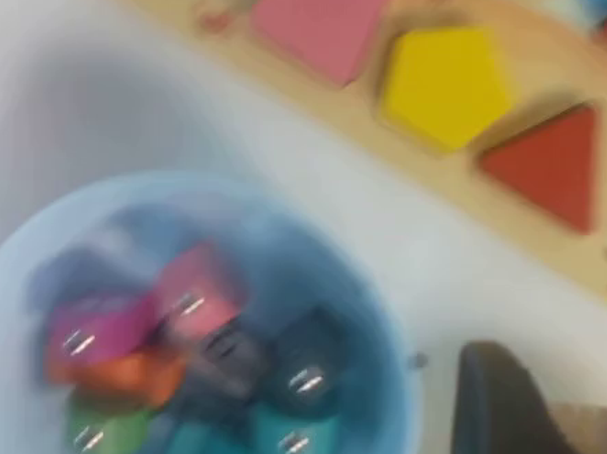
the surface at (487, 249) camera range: 25.0 centimeters.
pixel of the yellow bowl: Not in view.
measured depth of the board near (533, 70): 23.9 centimeters.
